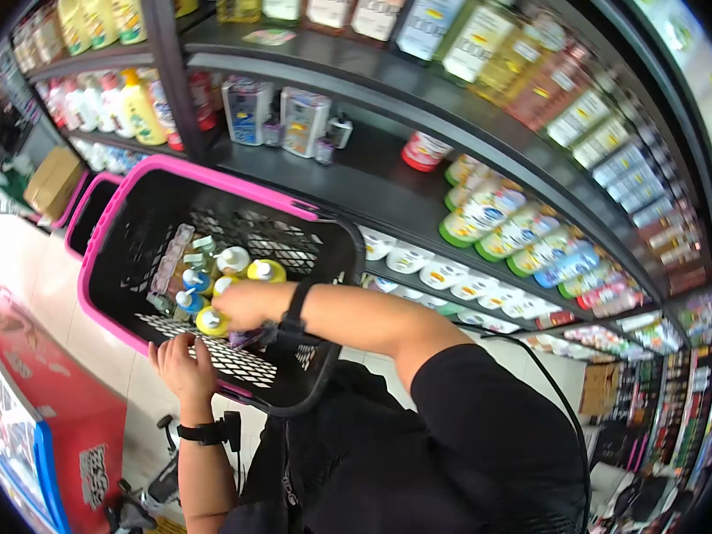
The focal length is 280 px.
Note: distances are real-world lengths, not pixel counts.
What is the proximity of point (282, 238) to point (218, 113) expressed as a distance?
0.510 meters

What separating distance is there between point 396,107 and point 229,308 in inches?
15.71

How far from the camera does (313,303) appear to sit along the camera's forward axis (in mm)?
359

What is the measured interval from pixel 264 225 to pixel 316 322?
0.609 m

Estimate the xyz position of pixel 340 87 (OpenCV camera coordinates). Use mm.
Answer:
(-21, -242, 314)

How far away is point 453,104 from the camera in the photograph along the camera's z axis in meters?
0.373

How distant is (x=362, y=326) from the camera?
0.338 meters

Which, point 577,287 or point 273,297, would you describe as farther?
point 577,287

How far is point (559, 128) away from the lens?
1.087ft

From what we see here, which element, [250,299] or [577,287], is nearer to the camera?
[250,299]

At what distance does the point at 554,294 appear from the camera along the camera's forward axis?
0.758m

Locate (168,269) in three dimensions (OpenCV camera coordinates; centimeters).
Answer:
(-49.4, 0.7, 60.2)

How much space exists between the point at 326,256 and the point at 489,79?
1.627 ft

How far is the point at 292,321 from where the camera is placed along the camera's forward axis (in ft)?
1.193

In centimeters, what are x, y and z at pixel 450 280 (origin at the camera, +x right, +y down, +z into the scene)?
(32.5, 4.5, 90.4)

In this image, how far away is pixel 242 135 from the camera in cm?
56.0

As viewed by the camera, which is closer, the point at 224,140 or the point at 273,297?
the point at 273,297

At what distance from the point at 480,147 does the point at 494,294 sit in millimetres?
708

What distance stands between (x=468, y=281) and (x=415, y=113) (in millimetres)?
695

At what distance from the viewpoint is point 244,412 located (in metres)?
0.381

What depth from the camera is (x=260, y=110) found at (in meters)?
0.496
